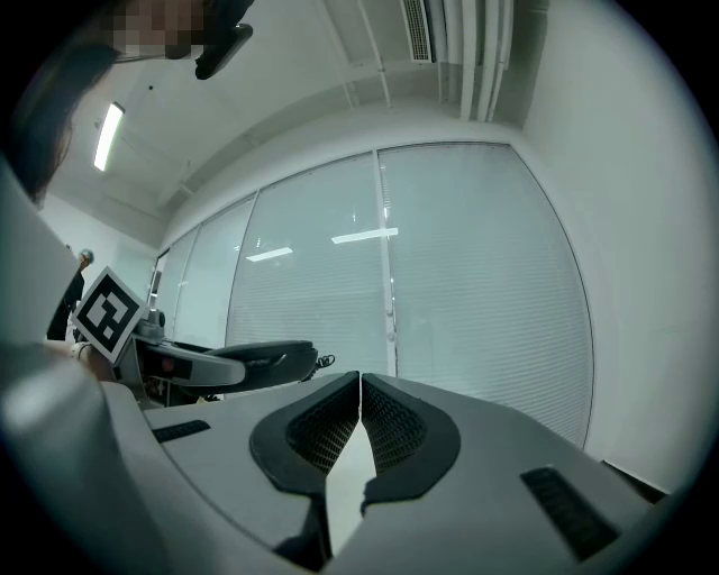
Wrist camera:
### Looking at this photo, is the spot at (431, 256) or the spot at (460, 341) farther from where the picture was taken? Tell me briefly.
Probably the spot at (431, 256).

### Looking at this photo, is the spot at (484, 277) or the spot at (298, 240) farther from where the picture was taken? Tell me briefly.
Probably the spot at (298, 240).

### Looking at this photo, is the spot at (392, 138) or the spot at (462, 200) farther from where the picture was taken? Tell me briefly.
Probably the spot at (392, 138).

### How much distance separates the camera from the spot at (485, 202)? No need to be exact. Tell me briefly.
It's 749 millimeters away.

